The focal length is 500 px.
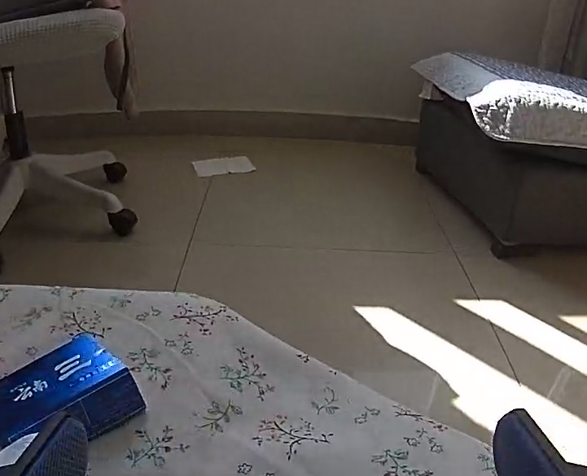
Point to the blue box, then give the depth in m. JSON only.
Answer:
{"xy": [62, 390], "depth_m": 0.295}

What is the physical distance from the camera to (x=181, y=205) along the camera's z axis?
3.955ft

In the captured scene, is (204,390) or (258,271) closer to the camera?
(204,390)

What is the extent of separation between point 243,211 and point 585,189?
0.804m

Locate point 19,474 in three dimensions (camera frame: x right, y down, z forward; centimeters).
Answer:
(-5.1, 4.3, 7.5)

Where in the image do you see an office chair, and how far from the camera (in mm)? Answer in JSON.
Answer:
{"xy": [25, 48], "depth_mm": 771}

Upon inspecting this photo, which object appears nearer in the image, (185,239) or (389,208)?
(185,239)

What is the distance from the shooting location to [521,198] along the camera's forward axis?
990 mm

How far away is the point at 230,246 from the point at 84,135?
936 millimetres

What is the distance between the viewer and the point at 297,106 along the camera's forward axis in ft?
5.503

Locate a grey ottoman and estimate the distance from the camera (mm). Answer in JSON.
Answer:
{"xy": [554, 154], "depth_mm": 962}

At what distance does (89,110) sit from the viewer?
166.1cm

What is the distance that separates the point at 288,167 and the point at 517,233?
681 millimetres

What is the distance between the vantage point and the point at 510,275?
1.007 metres

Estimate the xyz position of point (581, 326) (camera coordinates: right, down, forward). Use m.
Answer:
(0.564, 0.164, 0.858)

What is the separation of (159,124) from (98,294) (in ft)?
4.343

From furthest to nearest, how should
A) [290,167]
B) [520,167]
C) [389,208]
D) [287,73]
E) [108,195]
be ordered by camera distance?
[287,73] > [290,167] > [389,208] > [108,195] > [520,167]

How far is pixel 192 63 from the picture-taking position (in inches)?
63.06

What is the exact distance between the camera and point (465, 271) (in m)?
1.012

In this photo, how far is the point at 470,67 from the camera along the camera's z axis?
115.2cm
